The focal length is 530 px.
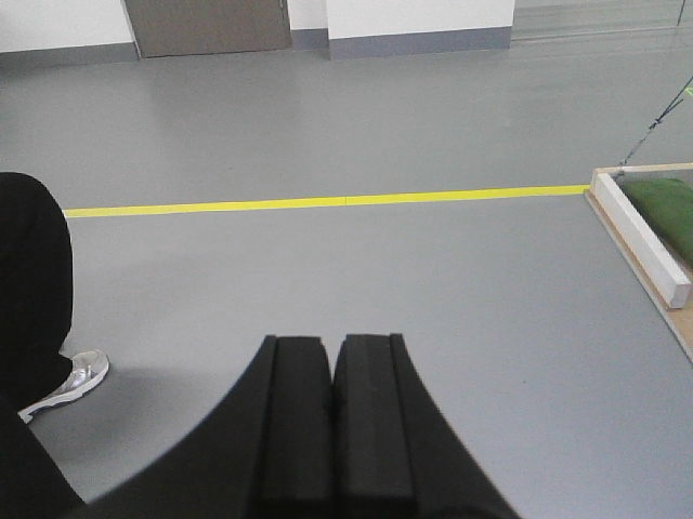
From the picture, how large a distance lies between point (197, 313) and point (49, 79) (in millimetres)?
2359

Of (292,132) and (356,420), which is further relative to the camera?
(292,132)

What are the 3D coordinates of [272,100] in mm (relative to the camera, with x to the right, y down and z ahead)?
(-293, -631, 2524)

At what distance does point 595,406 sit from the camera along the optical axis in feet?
3.499

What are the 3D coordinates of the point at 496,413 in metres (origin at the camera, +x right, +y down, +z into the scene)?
(0.322, 0.359, 1.072)

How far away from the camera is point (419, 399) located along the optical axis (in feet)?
0.372

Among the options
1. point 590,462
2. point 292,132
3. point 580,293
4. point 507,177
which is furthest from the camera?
point 292,132

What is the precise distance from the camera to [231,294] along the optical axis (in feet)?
4.702

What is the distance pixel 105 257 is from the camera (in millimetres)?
1620

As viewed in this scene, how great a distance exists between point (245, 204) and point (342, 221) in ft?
1.160

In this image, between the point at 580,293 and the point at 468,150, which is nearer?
the point at 580,293

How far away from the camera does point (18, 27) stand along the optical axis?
3.140 metres

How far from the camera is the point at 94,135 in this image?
2.363m

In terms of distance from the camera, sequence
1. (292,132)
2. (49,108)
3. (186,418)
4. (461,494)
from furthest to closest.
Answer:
1. (49,108)
2. (292,132)
3. (186,418)
4. (461,494)

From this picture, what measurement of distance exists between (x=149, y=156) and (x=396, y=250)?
116.7 cm

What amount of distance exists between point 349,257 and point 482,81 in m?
1.380

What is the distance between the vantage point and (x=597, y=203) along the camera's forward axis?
5.259 ft

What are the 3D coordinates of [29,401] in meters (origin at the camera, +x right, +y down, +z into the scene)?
(-0.634, 0.350, 1.122)

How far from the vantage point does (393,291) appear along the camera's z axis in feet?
4.540

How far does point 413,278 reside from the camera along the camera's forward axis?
1417mm

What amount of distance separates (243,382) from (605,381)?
1.177m

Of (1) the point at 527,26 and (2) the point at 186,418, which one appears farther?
(1) the point at 527,26

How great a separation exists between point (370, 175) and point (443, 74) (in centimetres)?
99.4
